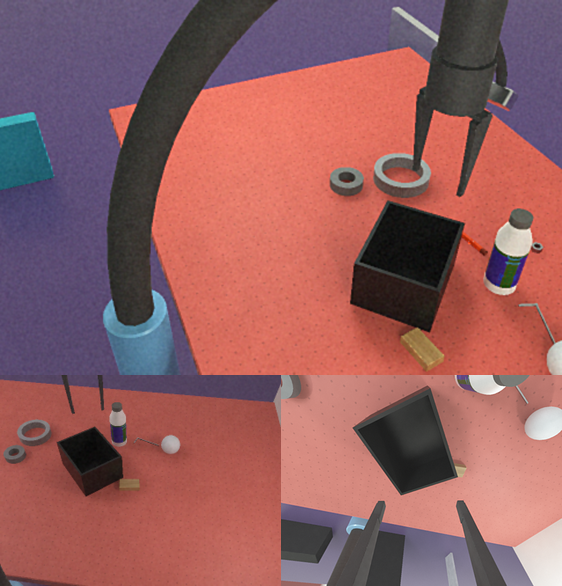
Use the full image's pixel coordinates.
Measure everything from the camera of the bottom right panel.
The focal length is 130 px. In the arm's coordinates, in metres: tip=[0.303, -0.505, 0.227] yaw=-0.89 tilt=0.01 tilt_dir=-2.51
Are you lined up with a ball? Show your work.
Ball: pixel (544, 423)
Going straight down, the gripper lands at: (420, 432)
Error right in the picture ≈ 0.212 m
Error up in the picture ≈ 0.029 m
Picture right, in the arm's axes = (cos(yaw), sin(yaw)) = (cos(-0.89), sin(-0.89)) = (0.629, -0.777)
Picture up, in the arm's axes = (-sin(yaw), cos(yaw)) = (0.777, 0.629)
Move = error right × picture right + error up × picture up = 0.212 × (0.629, -0.777) + 0.029 × (0.777, 0.629) = (0.156, -0.146) m
New position = tip + move = (0.303, -0.505) + (0.156, -0.146) = (0.459, -0.651) m
Length of the move = √(0.156² + (-0.146)²) = 0.214 m
Lined up (within 0.02 m)? 0.214 ≥ 0.02, so no
